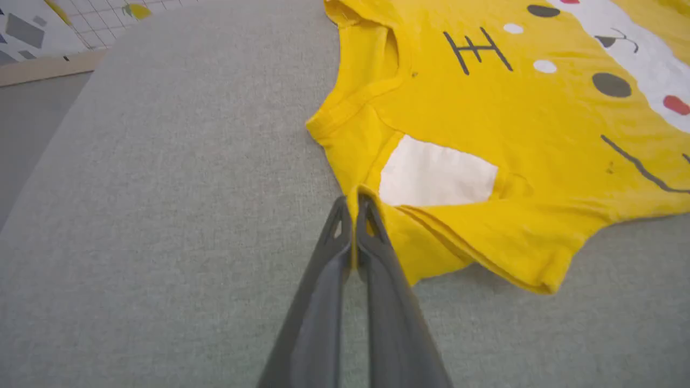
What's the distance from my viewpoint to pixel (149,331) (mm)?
136 millimetres.

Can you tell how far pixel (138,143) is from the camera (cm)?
20.1 centimetres.

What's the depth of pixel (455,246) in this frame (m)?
0.127 metres.

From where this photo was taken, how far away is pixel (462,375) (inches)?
4.8 inches.

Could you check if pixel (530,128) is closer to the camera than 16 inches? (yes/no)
Yes.

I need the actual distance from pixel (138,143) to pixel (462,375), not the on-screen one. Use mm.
263 millimetres.

